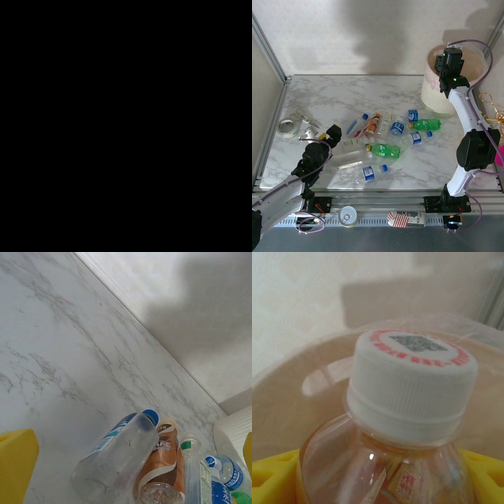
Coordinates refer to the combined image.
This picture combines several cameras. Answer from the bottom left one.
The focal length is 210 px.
**Question:** Which direction, left or right, aligns the end effector with the orange-labelled bottle at pixel (161, 462)?
**Answer:** right

**Question:** find the forward offset of the orange-labelled bottle at pixel (161, 462) from the fingertips along the gripper's pointing direction
Round it.
**Answer:** approx. 0.11 m

**Question:** In the camera on the hand, the orange-labelled bottle at pixel (161, 462) is how much up or down from the gripper center line? Round it.
**Answer:** 0.15 m down

